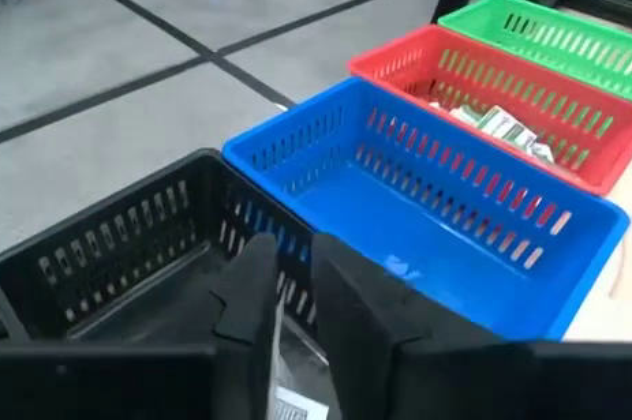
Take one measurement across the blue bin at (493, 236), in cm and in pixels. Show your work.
Actual size ≈ 15.4 cm
Edge pixels: (264, 123), (590, 286)
Apparent size = √((590 − 264)² + (286 − 123)²) = 364 px
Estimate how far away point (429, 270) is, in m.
0.232
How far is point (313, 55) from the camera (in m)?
2.238
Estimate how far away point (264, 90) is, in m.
1.984
